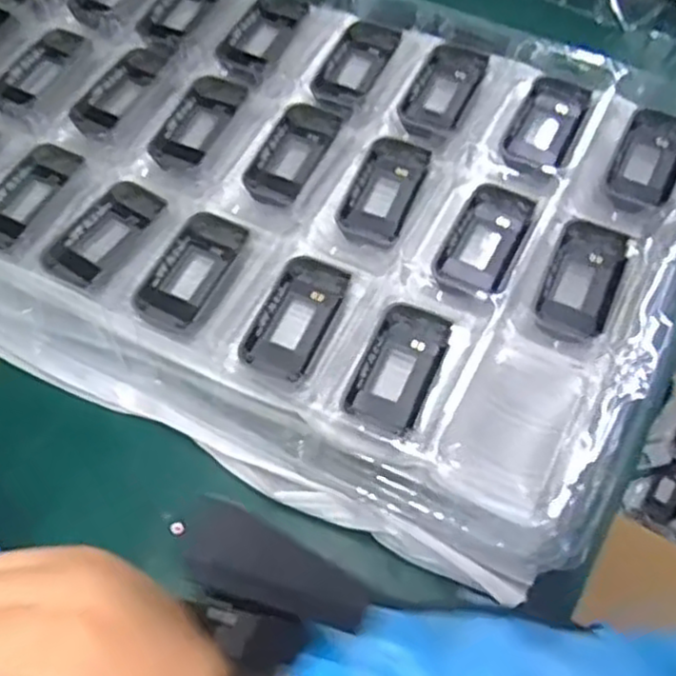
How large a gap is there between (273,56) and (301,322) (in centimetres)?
19.1

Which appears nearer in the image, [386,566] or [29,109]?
[386,566]

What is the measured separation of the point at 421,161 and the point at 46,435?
0.27m

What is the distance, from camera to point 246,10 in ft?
1.67

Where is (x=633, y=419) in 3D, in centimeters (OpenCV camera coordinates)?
(15.0, 4.4, 40.4)

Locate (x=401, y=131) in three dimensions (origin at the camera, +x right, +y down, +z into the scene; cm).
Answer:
(3.4, -11.8, 45.8)

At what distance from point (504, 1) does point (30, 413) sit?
19.56 inches

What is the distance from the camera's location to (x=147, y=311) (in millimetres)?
382

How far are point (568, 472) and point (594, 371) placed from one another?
56 mm

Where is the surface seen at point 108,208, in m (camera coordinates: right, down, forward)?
(-0.132, -0.073, 0.419)

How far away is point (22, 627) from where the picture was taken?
201mm

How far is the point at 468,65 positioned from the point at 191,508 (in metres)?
0.32

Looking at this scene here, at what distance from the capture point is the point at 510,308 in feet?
1.35

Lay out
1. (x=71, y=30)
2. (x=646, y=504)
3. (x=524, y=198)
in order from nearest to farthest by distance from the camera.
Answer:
1. (x=524, y=198)
2. (x=71, y=30)
3. (x=646, y=504)

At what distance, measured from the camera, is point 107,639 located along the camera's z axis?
0.21 meters

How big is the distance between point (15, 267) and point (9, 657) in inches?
9.81

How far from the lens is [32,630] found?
202 mm

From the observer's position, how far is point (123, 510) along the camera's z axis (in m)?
0.39

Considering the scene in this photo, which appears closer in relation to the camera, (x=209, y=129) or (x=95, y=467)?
(x=95, y=467)

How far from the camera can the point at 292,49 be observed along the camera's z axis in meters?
0.49

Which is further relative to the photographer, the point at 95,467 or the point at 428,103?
the point at 428,103

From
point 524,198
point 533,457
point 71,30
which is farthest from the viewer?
point 71,30

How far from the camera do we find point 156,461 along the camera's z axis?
40.6 cm
